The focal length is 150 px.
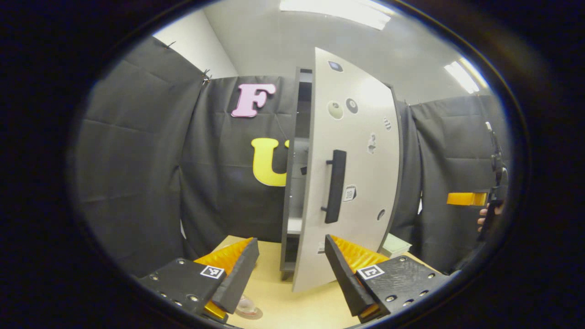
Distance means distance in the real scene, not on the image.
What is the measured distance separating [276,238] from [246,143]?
0.729 metres

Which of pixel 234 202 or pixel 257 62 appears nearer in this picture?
pixel 234 202

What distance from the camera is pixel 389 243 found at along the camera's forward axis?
55.5 centimetres

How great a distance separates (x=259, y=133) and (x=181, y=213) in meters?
0.824

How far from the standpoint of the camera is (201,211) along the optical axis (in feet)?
2.566

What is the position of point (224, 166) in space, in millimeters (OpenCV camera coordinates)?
(-421, 0, 837)

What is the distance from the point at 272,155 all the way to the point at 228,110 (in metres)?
0.482

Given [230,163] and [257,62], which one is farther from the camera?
[257,62]

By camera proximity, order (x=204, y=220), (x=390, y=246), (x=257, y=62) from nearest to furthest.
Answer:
(x=390, y=246) < (x=204, y=220) < (x=257, y=62)

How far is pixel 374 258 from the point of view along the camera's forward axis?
0.079 metres

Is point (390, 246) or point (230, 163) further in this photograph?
point (230, 163)

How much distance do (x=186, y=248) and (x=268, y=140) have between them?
1.083m

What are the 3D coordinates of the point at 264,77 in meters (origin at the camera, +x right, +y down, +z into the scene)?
(-0.214, -0.778, 0.927)

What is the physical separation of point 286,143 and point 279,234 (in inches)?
26.49

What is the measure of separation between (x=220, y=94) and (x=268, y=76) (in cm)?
39.4

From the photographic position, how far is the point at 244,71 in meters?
1.959

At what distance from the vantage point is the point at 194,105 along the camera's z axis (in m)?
0.795

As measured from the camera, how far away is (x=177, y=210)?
671 mm

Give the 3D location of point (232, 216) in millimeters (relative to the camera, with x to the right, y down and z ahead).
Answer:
(-382, 372, 837)

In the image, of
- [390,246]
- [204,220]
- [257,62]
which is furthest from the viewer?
[257,62]

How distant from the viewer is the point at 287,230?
427 mm

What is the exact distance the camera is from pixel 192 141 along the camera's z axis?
0.781 m

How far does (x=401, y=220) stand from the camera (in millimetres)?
878
